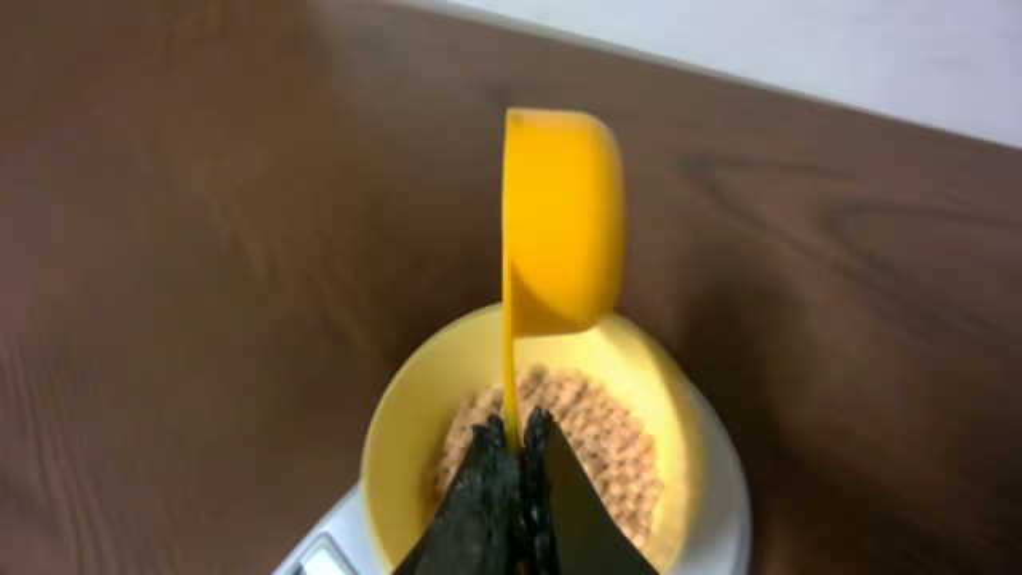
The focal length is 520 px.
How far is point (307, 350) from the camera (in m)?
0.331
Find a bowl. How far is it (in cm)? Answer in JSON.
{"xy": [452, 368], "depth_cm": 22.2}
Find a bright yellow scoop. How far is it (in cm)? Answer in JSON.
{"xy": [562, 158], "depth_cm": 10.9}
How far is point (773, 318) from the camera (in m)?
0.280
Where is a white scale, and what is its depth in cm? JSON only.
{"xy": [714, 543], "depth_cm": 18.9}
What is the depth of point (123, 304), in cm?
39.2
